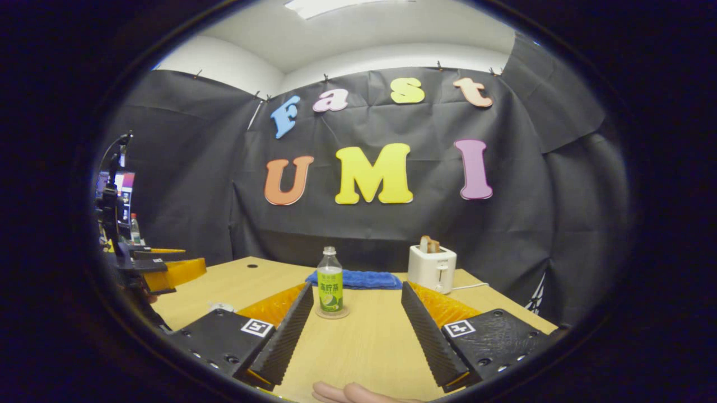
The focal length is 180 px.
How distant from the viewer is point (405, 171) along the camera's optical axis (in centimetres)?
74.7

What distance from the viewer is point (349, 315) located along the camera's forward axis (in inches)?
15.29

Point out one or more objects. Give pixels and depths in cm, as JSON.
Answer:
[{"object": "white toaster", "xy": [432, 267], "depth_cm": 46.2}, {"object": "folded blue cloth", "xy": [359, 279], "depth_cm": 60.7}, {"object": "bottle", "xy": [330, 288], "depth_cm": 38.3}]

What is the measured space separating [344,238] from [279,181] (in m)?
0.55

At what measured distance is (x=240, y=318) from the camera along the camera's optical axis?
6.2 cm

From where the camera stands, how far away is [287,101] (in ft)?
3.76

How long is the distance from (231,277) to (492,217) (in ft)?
3.66

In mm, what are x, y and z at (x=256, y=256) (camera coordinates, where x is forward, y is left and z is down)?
(947, 644, 361)

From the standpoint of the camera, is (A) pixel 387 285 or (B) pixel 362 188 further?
(B) pixel 362 188

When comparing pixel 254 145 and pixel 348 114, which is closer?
pixel 348 114

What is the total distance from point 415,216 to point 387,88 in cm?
88.5

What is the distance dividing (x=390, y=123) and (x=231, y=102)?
1386 mm

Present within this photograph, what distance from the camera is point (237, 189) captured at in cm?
107.6

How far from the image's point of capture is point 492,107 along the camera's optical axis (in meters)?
0.62

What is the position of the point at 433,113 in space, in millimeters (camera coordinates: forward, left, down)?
(752, -381, -540)

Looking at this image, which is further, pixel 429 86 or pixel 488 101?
pixel 429 86

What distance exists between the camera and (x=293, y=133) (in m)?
1.03

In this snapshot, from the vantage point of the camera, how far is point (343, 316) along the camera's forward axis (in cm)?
37.5
